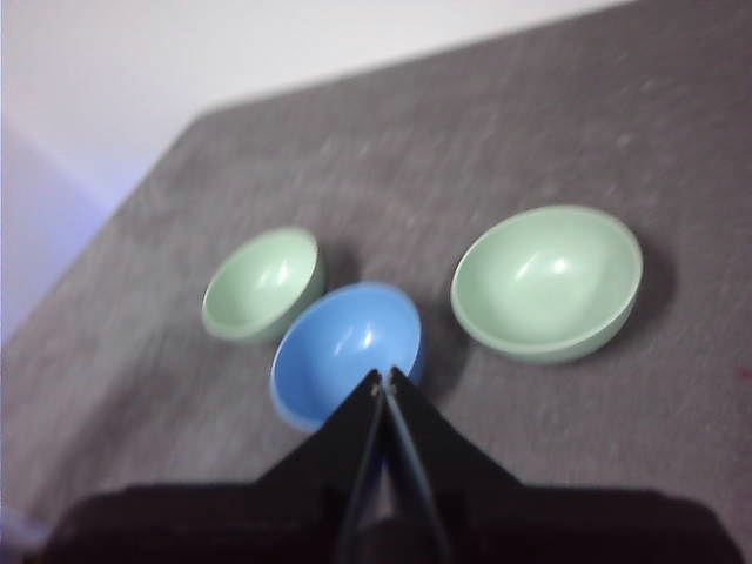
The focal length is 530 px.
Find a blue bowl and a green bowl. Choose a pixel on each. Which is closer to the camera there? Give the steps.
Blue bowl: pixel (361, 328), depth ≈ 49.3 cm
Green bowl: pixel (544, 288), depth ≈ 43.4 cm
Comparison: 43.4 < 49.3
Answer: green bowl
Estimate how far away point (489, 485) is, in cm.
7.9
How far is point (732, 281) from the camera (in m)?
0.382
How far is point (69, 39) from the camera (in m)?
1.012
